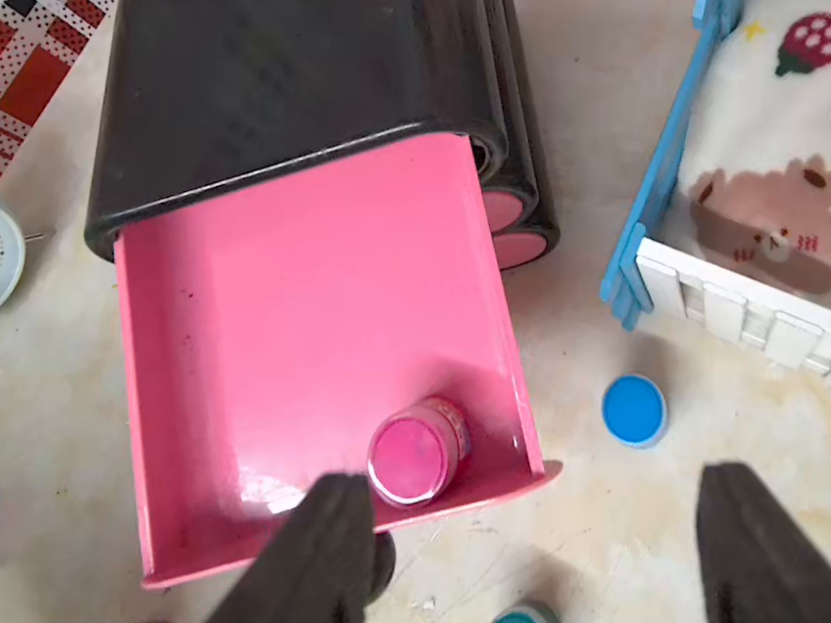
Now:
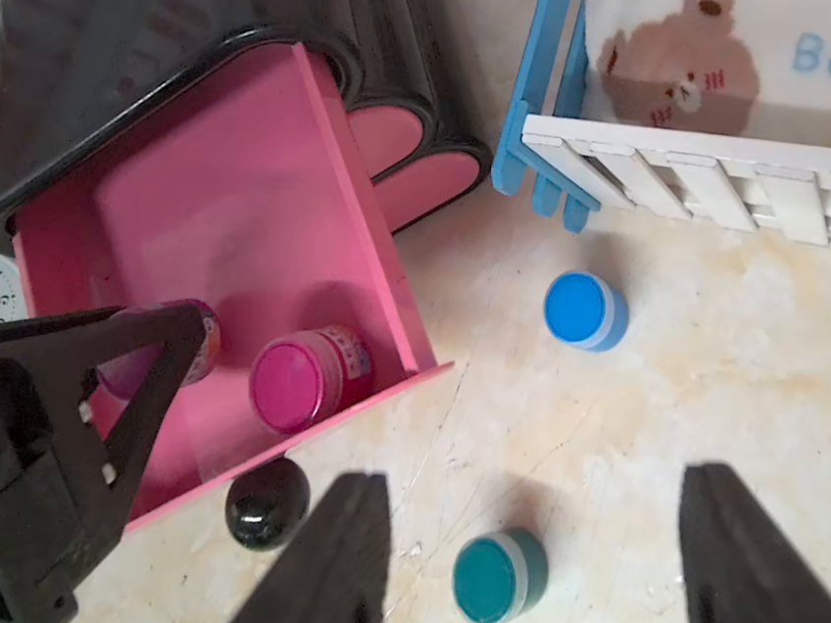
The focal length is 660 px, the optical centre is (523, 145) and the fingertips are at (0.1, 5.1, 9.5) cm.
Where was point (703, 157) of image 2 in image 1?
[810, 324]
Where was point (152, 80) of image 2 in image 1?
[311, 136]
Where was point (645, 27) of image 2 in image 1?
[746, 175]
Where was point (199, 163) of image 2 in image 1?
[326, 215]
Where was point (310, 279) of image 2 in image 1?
[426, 352]
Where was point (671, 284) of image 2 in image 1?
[713, 400]
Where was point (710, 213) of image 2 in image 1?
[767, 348]
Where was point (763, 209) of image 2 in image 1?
[824, 361]
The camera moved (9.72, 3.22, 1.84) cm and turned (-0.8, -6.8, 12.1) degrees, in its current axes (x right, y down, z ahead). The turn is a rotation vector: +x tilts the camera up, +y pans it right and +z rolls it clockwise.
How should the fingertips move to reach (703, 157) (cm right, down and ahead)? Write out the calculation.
Same point in image 1: (810, 324)
Lens distortion: small
Corrected for the turn = (810, 324) rotated by (0.8, 6.8, -12.1) degrees = (940, 249)
Disparity in x = 940 − 703 = 237 px
Pixels from centre = 940 − 523 = 417 px
Depth = (focal length × move right − pixels from centre × move ahead) / disparity = (660 × 9.72 − 417 × 1.84) / 237 = (6415.2 − 767.28) / 237 = 5647.92 / 237 = 23.8 cm
Right of the camera = (x − centre x) × depth / focal length = (703 − 523) × 23.8 / 660 = 6.5 cm
Down from the camera = (y − centre y) × depth / focal length = (157 − 145) × 23.8 / 660 = 0.4 cm
Offset = (right, down, depth) − fingertips = (6.5, 0.4, 23.8) − (0.1, 5.1, 9.5) = (6.4, -4.7, 14.3) cm
Is that point where the fingertips would close? no
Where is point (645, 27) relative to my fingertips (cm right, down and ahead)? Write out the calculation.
Same point in image 1: (746, 175)
Lens distortion: small
Corrected for the turn = (746, 175) rotated by (0.8, 6.8, -12.1) degrees = (837, 109)
Disparity in x = 837 − 645 = 192 px
Pixels from centre = 837 − 523 = 314 px
Depth = (focal length × move right − pixels from centre × move ahead) / disparity = (660 × 9.72 − 314 × 1.84) / 192 = (6415.2 − 577.76) / 192 = 5837.44 / 192 = 30.4 cm
Right of the camera ≈ 5.6 cm
Down from the camera ≈ -5.0 cm
Offset = (right, down, depth) − fingertips = (5.6, -5.0, 30.4) − (0.1, 5.1, 9.5) = (5.5, -10.1, 20.9) cm
Is that point where the fingertips would close? no
